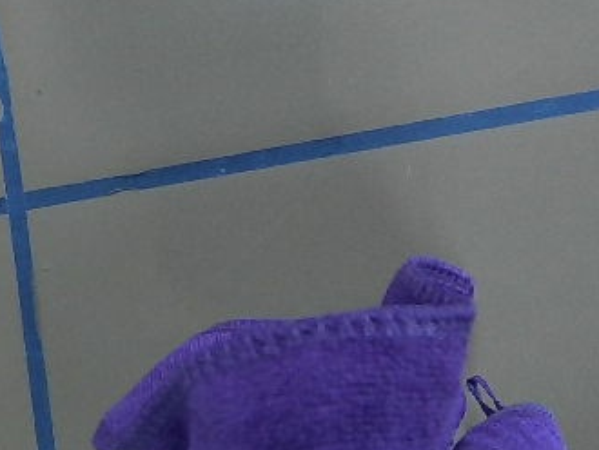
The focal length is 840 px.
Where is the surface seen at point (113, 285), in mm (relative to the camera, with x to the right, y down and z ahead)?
(-98, 32, 443)

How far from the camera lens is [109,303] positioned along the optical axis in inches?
17.44

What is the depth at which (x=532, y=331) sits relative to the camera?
17.02 inches

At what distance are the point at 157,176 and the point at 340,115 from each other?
102 mm

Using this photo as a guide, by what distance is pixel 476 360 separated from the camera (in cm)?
43.4

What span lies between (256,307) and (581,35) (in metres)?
0.218

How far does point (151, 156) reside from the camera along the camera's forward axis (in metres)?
0.442

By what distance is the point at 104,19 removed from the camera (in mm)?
444

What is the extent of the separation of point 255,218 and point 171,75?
3.51 inches

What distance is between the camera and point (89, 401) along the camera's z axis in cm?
44.3

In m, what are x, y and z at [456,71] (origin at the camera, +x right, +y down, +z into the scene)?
(0.081, -0.080, 0.435)

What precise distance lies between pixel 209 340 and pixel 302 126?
0.274 metres

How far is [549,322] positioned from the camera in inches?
17.00

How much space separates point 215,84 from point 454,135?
0.128 metres

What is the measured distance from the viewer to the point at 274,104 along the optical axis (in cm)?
43.9

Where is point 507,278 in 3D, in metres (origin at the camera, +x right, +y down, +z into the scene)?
(0.104, 0.026, 0.433)

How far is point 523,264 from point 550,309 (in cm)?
2.6

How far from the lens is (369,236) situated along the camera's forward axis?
0.437 m
